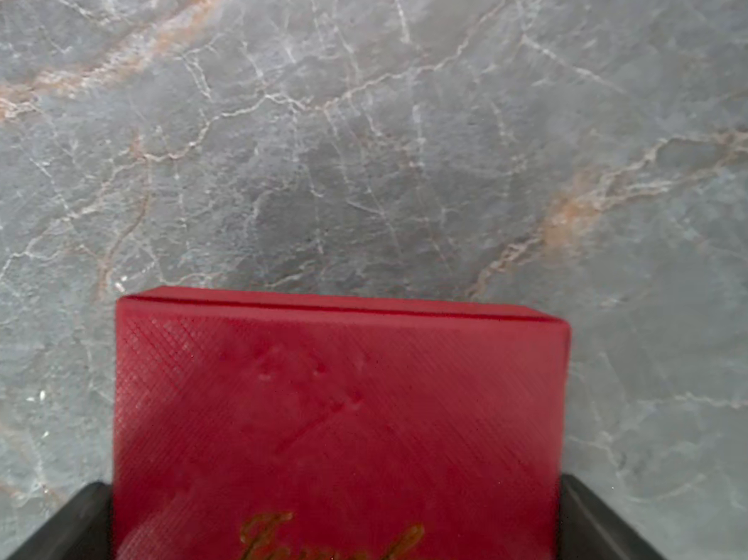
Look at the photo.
My hand camera: how far up or down to the lid at (339,433) from my aim?
A. 20 millimeters up B. 20 millimeters down

A.

Estimate how far from the lens the lid at (339,433) is.
A. 56 millimeters B. 84 millimeters

B.

